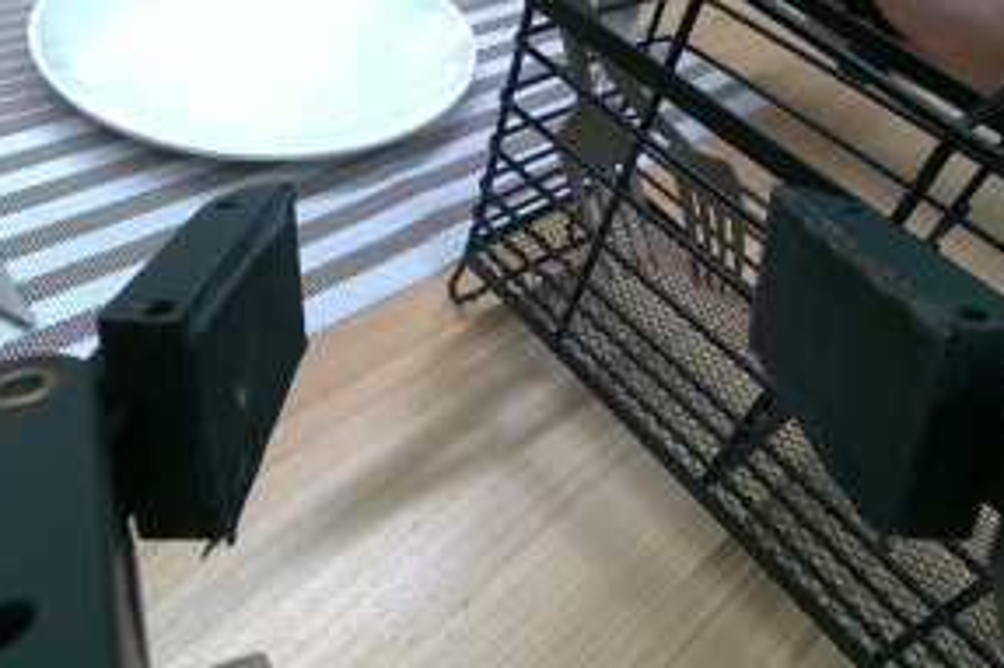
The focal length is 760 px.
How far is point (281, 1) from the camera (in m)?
0.40
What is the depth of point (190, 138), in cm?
29.7
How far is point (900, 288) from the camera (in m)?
0.08
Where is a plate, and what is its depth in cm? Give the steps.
Location: (250, 47)
Edges: (29, 47), (474, 47)
Span in pixels = 474 − 29 = 445 px
Physical span ≈ 19.5 cm
Distance from the camera = focal length × physical span / span in pixels = 760 × 19.5 / 445 = 33.3 cm
